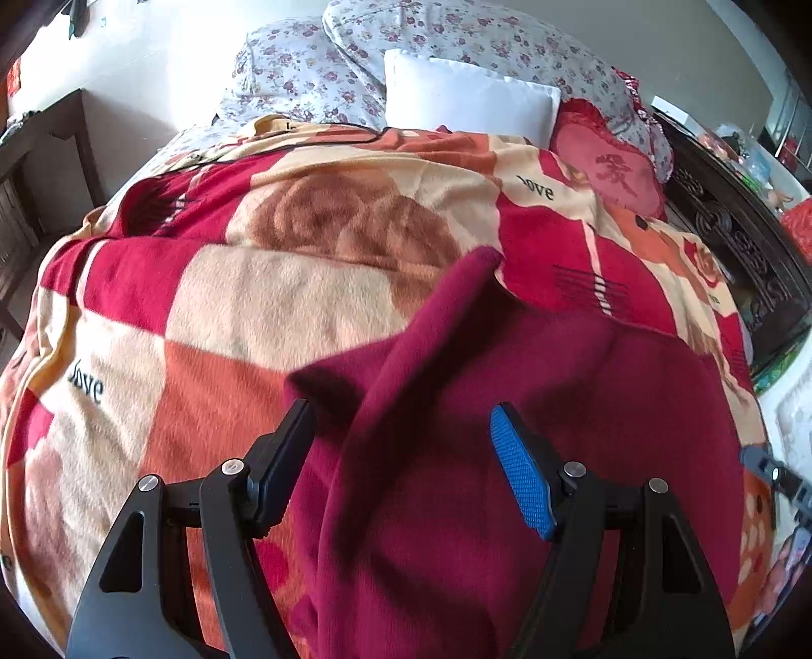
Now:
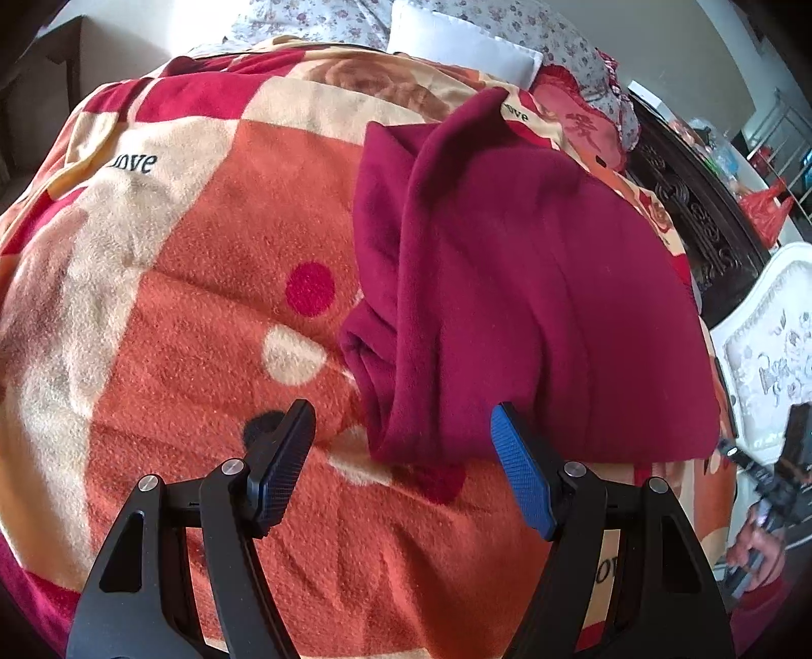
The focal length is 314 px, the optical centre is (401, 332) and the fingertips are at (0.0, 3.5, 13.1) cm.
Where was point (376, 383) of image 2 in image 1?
out of view
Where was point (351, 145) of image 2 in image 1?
[287, 378]
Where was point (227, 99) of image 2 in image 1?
[151, 298]
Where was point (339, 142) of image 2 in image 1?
[273, 373]
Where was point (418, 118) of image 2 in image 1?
[383, 296]
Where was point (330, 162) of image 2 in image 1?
[267, 405]
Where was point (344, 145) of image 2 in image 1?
[280, 378]
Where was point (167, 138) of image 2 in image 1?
[107, 355]
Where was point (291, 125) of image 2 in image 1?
[216, 350]
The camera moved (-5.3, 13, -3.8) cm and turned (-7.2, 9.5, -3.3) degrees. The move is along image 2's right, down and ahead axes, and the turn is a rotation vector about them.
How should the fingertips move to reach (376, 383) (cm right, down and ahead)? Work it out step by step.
Match in image 1: out of view, so can't triangulate
Depth ≈ 13.8 cm
Right of the camera = (x − centre x) × depth ÷ focal length = (376 − 401) × 13.8 ÷ 314 = -1.1 cm
Down from the camera = (y − centre y) × depth ÷ focal length = (383 − 332) × 13.8 ÷ 314 = 2.2 cm
From the fingertips = (right, down, depth) − fingertips = (-1.1, 2.2, 13.8) − (0.0, 3.5, 13.1) = (-1.1, -1.3, 0.7) cm
Would closing now pinch that exact spot? maybe
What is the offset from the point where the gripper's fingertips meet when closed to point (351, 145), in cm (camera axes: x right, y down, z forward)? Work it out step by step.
Match in image 1: (287, 378)
Lens distortion: too large to triangulate
Depth ≈ 18.7 cm
Right of the camera ≈ -3.4 cm
Down from the camera ≈ -12.9 cm
From the fingertips = (right, down, depth) − fingertips = (-3.4, -12.9, 18.7) − (0.0, 3.5, 13.1) = (-3.4, -16.4, 5.6) cm
Would closing now pinch that exact spot? no
